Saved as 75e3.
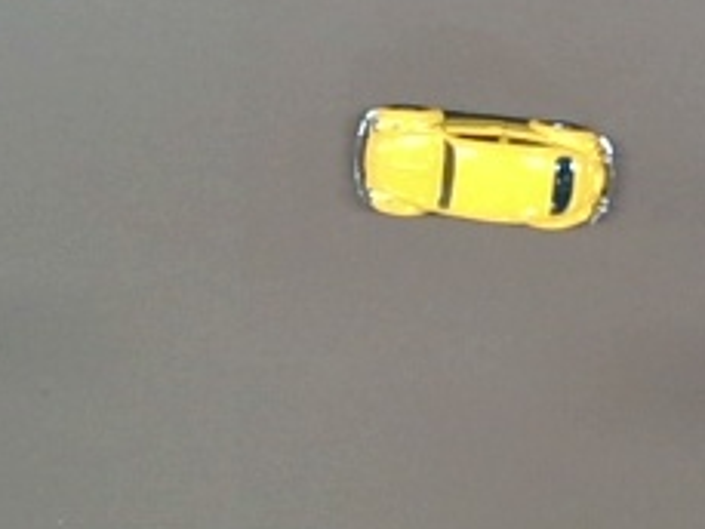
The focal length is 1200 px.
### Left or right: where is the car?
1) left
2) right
2

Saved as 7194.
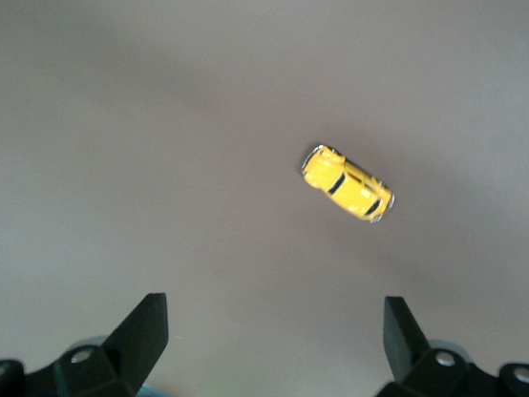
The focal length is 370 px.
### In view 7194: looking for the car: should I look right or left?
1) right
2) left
1

